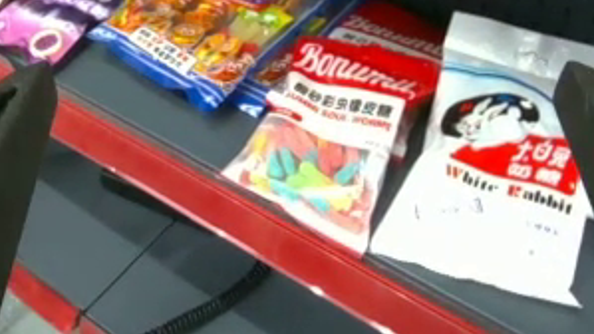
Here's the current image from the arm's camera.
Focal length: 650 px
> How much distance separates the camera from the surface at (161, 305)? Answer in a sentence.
Along the camera's viewing axis, the surface at (161, 305) is 91.4 centimetres out.
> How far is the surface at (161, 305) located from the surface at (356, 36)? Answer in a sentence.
The surface at (161, 305) and the surface at (356, 36) sit about 49.4 centimetres from each other.
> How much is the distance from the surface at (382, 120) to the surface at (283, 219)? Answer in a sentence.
The surface at (382, 120) and the surface at (283, 219) sit about 10.9 centimetres from each other.
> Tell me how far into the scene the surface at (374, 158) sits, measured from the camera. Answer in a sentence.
Judging by eye, the surface at (374, 158) is 50.7 centimetres from the camera.
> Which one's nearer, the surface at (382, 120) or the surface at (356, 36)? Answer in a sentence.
The surface at (382, 120) and the surface at (356, 36) differ in depth, and the closer of them is the surface at (382, 120).
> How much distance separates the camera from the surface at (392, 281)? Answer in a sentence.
The z-distance from the camera to the surface at (392, 281) is 48.1 centimetres.
